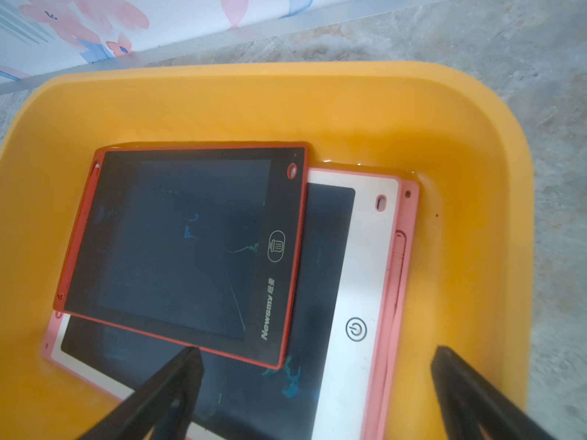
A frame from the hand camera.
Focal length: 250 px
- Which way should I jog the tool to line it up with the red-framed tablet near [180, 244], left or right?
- Left.
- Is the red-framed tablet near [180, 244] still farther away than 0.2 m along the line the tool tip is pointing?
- No.
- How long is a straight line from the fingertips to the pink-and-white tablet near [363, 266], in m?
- 0.064 m.
